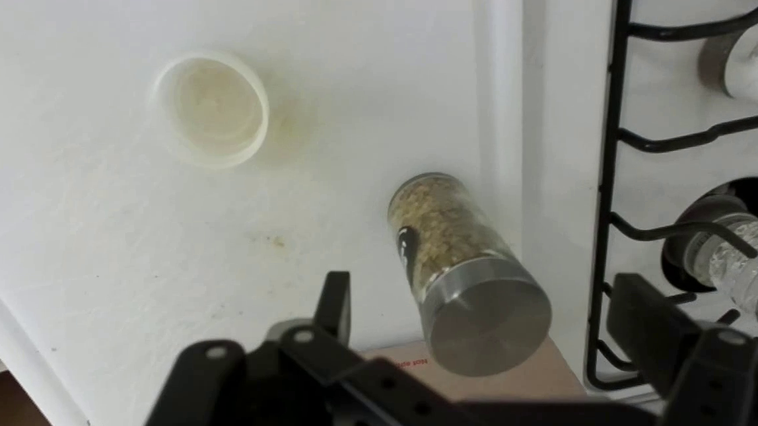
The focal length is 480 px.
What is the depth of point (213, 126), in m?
0.207
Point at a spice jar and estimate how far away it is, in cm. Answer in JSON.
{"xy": [481, 299], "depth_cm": 15.8}
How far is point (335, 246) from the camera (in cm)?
24.9
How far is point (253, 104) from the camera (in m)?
0.204
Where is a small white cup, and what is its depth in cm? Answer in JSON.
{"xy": [208, 103], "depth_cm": 20.2}
